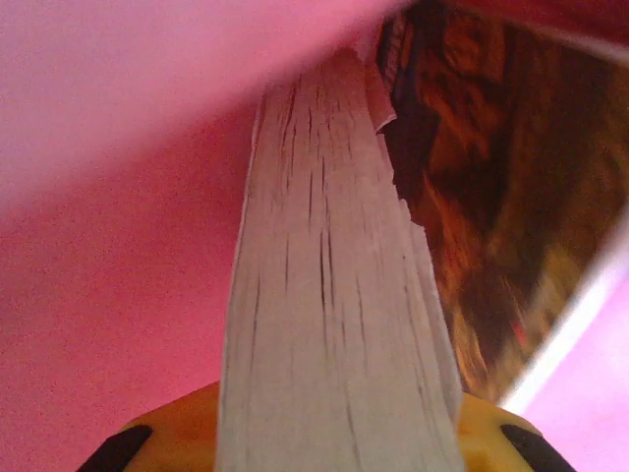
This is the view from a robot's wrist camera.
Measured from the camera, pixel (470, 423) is 62 mm away.
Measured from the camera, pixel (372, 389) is 59 mm away.
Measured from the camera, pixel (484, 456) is 55 mm away.
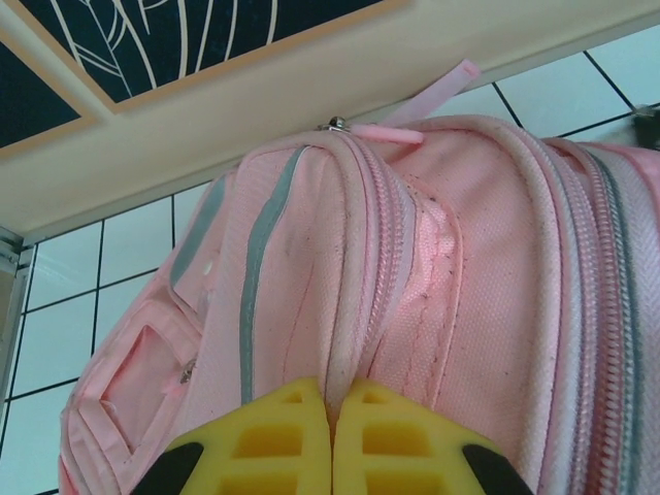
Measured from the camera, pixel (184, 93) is 431 mm away.
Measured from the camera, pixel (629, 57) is 422 mm away.
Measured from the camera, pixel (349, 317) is 88 mm away.
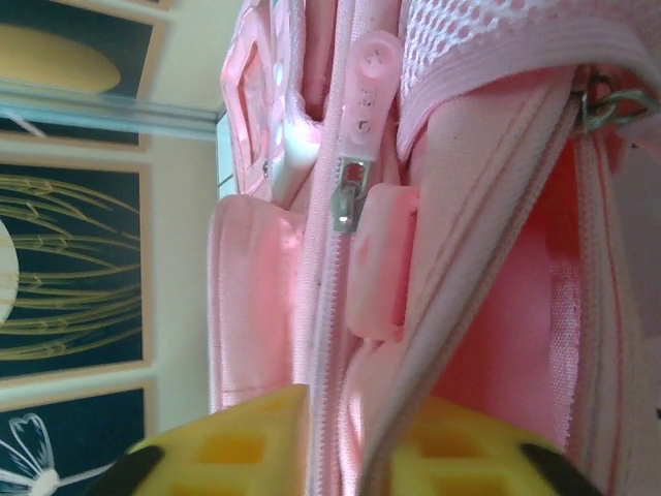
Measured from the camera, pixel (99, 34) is 465 mm away.
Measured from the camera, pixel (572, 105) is 70 mm away.
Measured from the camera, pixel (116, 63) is 530 mm away.
